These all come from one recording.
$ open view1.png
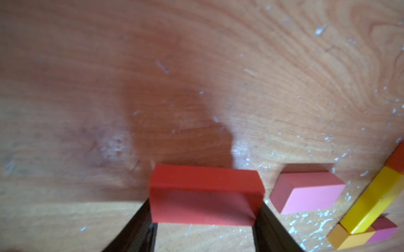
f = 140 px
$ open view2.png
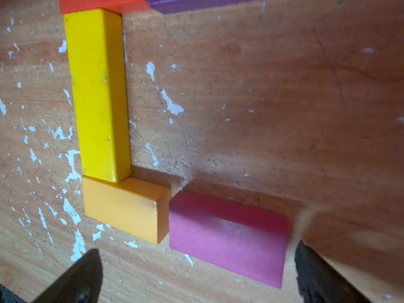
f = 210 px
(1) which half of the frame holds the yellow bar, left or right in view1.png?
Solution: right
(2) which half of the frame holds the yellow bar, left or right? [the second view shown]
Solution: left
